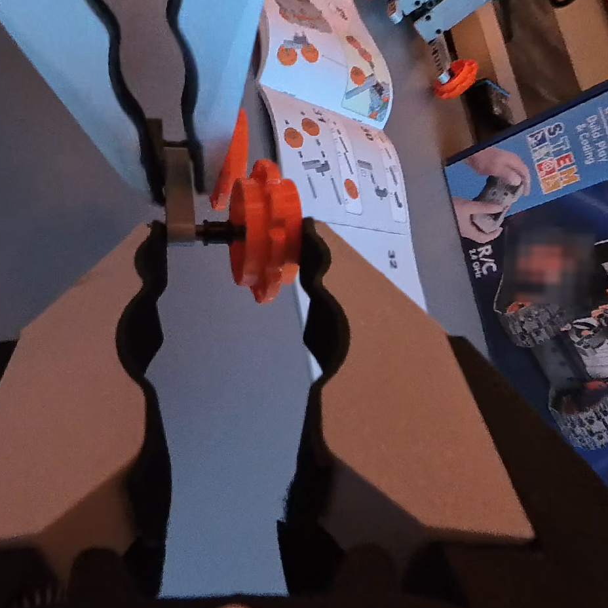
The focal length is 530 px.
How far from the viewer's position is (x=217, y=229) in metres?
0.142

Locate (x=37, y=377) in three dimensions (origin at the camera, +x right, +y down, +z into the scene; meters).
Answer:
(-0.044, 0.012, 0.081)

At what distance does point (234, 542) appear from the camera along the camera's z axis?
0.212 metres

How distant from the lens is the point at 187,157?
0.466ft

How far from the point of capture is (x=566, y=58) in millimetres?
4377

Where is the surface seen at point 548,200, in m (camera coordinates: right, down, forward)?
(0.167, -0.075, 0.390)

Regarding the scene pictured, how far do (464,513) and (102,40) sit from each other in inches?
4.70

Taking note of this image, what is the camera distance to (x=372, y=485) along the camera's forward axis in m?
0.071

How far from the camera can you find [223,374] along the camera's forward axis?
22.8 centimetres

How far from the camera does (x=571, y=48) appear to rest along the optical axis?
4.833m

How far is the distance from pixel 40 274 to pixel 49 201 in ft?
0.096

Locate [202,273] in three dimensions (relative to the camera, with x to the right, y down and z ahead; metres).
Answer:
(-0.047, -0.015, 0.232)

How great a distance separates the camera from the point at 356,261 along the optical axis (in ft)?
0.383

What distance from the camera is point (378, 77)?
0.365m
